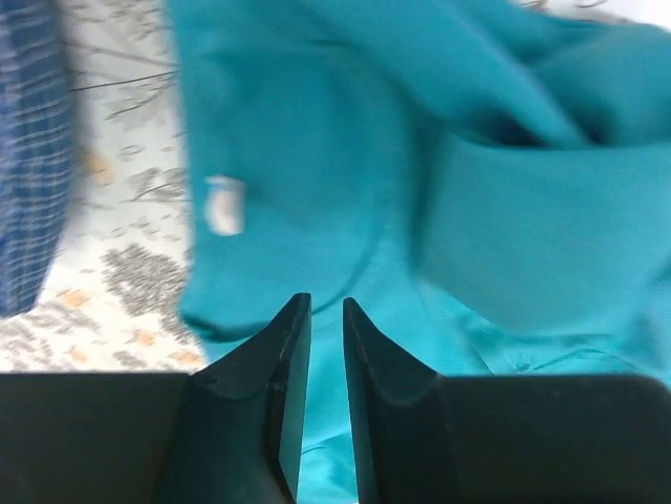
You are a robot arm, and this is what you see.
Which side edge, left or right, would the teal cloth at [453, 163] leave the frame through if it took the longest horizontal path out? Left.
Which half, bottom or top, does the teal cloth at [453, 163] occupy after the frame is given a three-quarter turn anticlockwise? Bottom.
